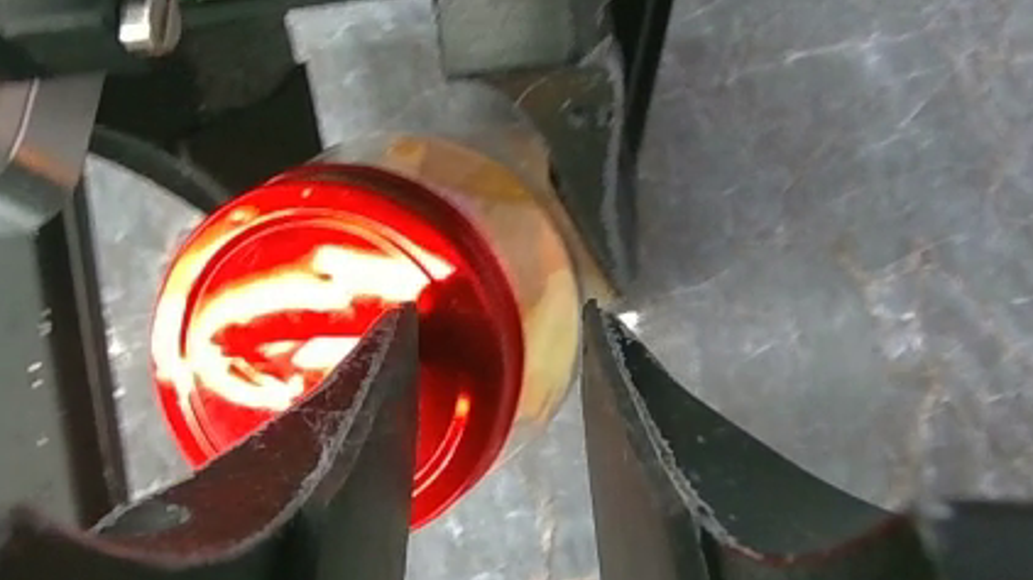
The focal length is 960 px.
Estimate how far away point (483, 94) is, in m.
0.282
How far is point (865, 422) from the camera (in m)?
0.266
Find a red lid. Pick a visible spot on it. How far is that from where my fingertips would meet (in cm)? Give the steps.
Where the fingertips would meet: pixel (502, 342), depth ≈ 14.9 cm
Red lid: pixel (282, 280), depth ≈ 15.7 cm
Ahead = object depth − fingertip depth = 15.7 − 14.9 = 0.8 cm
Right of the fingertips ≈ -3.6 cm
Down from the fingertips ≈ -0.9 cm
Total distance = √(ahead² + right² + down²) = √(0.8² + (-3.6)² + (-0.9)²) = 3.8 cm
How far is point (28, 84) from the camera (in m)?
0.091
